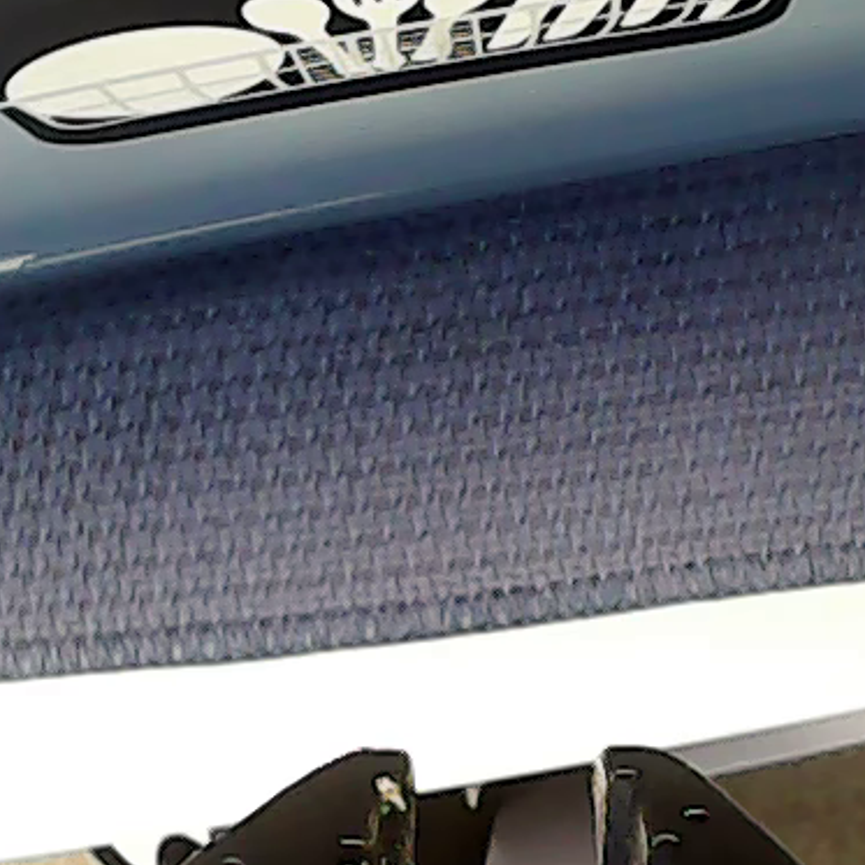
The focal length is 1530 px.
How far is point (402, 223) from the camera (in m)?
0.326
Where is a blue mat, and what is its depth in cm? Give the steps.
Pixel: (367, 416)
Endpoints: (369, 225), (420, 635)
Size in the image = √((420 − 369)² + (635 − 225)²) = 413 px
Real size ≈ 9.0 cm
Depth = focal length × real size ÷ size in the image = 1530 × 9.0 ÷ 413 = 33.3 cm
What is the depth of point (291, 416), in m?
0.331
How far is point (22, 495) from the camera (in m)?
0.335
